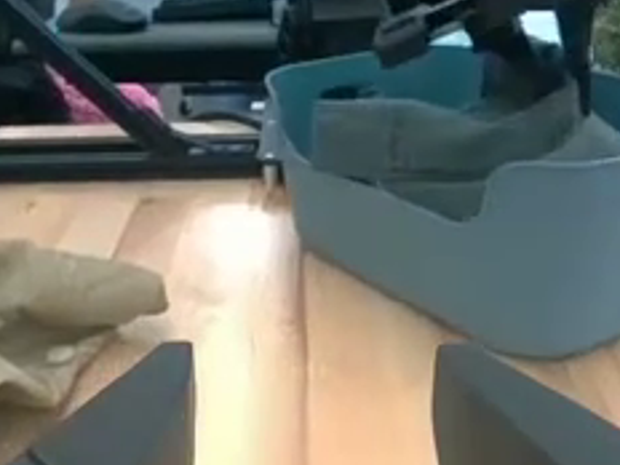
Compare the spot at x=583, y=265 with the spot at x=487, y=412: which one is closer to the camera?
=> The nearer one is the spot at x=487, y=412.
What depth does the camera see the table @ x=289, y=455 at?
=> The table @ x=289, y=455 sits about 41.2 cm away.
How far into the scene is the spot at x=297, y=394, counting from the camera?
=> Looks like 46.0 cm.
